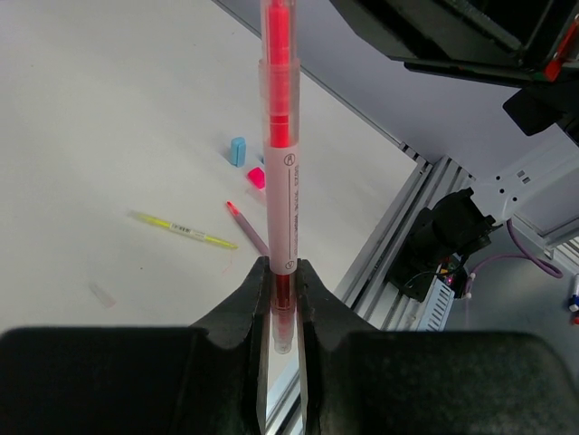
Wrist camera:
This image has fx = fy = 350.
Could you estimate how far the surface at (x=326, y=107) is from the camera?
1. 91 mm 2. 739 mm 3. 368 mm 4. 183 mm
2
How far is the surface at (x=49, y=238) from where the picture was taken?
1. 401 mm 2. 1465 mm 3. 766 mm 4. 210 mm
1
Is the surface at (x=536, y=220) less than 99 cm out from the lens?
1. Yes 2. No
1
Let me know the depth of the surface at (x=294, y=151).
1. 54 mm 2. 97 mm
2
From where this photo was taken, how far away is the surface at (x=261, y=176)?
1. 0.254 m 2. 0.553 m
2
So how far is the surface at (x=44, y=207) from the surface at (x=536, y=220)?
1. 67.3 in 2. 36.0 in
2
